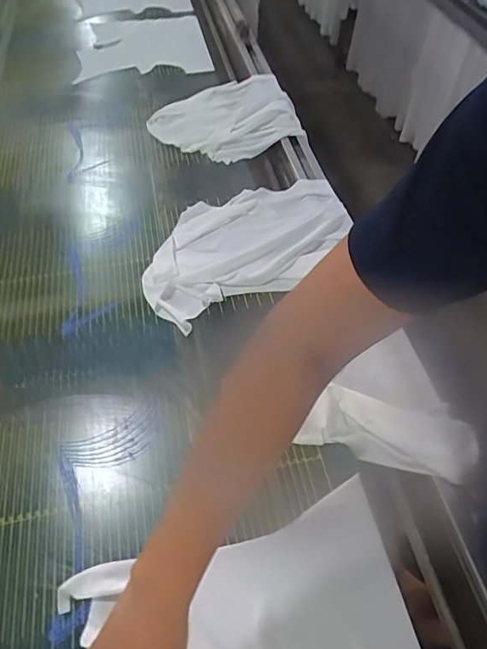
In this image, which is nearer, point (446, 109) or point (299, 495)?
point (299, 495)

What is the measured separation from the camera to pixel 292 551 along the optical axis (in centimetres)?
55.0

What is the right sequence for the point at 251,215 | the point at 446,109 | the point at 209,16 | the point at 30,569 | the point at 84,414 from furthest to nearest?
the point at 446,109, the point at 209,16, the point at 251,215, the point at 84,414, the point at 30,569

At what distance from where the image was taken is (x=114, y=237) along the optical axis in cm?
85.4

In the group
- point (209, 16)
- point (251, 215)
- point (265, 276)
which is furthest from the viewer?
point (209, 16)

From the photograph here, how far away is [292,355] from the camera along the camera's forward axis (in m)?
0.387

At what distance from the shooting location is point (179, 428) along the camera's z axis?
65.4cm

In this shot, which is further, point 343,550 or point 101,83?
point 101,83

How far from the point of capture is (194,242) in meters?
0.851

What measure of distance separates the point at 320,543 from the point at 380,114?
222.1 cm

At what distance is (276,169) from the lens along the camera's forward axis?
39.41 inches

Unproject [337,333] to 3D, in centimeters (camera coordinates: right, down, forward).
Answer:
(7.0, 0.7, 37.5)

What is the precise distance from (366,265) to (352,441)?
0.363 metres

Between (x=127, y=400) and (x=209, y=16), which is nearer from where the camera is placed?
(x=127, y=400)

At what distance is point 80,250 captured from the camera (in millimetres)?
838

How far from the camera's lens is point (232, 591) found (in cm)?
52.1

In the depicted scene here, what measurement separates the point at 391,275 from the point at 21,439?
1.742 feet

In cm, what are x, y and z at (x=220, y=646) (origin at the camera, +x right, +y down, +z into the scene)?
(-2.3, 31.6, 49.6)

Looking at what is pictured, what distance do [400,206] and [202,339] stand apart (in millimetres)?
460

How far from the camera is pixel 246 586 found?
0.526m

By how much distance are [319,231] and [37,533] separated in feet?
1.900

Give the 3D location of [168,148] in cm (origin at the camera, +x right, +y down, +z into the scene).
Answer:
(-15.5, -36.3, 102.8)

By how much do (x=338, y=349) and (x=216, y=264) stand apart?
45.2 centimetres
